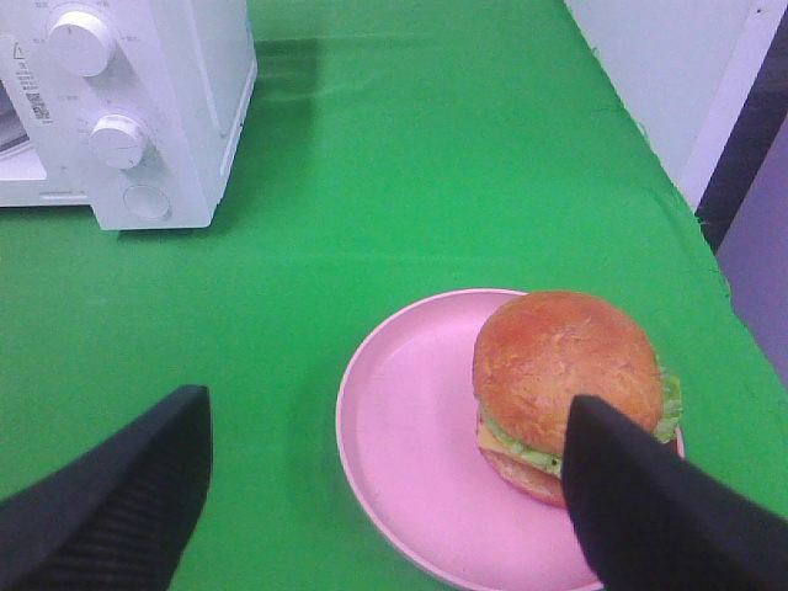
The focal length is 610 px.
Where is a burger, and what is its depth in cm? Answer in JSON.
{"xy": [548, 347], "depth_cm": 32.8}
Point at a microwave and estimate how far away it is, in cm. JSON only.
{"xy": [124, 92], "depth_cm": 44.2}
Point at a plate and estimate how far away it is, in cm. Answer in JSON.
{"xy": [420, 477], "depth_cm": 37.1}
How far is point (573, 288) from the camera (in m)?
0.497
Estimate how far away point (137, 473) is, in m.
0.085
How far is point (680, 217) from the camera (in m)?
0.560
